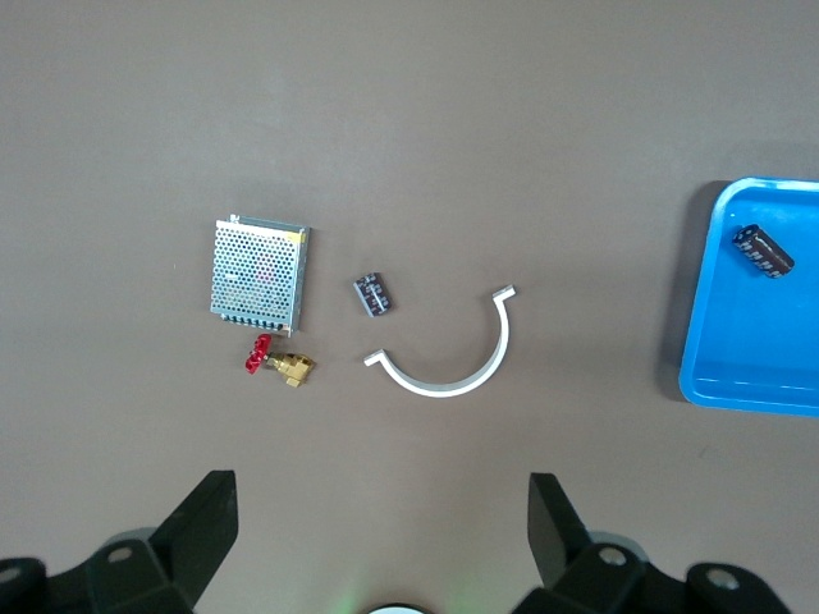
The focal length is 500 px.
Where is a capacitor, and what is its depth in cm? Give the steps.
Location: (764, 250)
Opposite edges: (739, 228), (784, 274)
Apparent size = sqrt((784 - 739)^2 + (274 - 228)^2) = 64 px
Physical size ≈ 6.9 cm
Distance from the camera = focal length * physical size / apparent size = 500 * 6.9 / 64 = 53.9 cm
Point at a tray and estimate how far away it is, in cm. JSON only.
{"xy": [715, 371], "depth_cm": 60.0}
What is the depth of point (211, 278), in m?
0.616
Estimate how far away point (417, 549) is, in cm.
68.0
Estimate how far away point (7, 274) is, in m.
0.630
